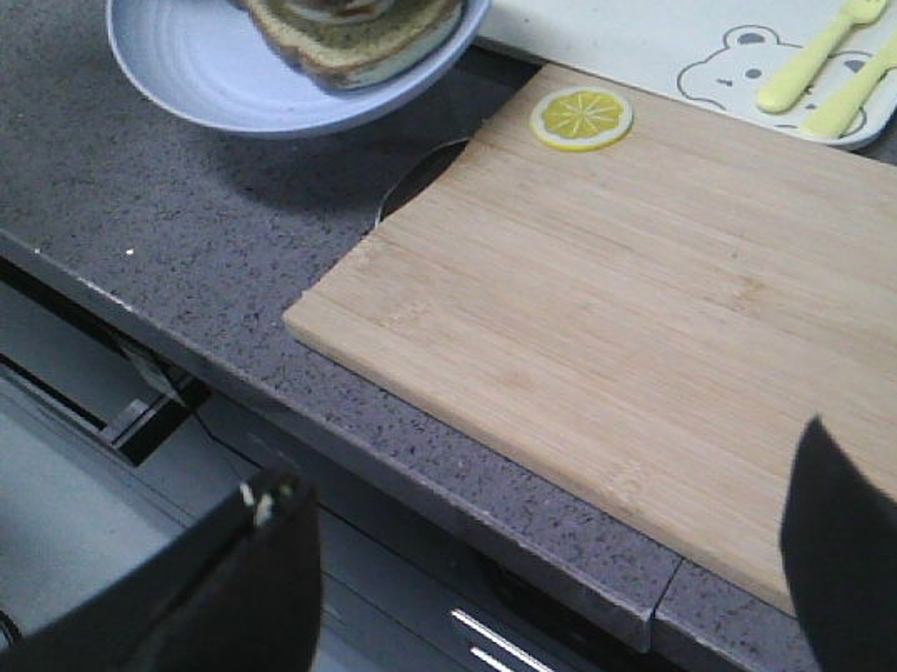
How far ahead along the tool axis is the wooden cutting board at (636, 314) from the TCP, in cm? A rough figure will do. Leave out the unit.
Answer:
25
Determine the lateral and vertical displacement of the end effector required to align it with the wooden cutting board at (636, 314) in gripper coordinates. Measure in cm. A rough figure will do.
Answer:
4 to the right, 7 down
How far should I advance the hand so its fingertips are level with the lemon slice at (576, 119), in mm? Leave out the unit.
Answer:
379
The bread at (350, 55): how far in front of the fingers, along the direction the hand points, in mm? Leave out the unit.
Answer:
357
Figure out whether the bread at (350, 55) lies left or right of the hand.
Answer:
left
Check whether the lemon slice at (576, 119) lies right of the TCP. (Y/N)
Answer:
Y
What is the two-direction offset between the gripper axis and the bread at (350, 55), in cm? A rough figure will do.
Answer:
10 to the left, 4 up
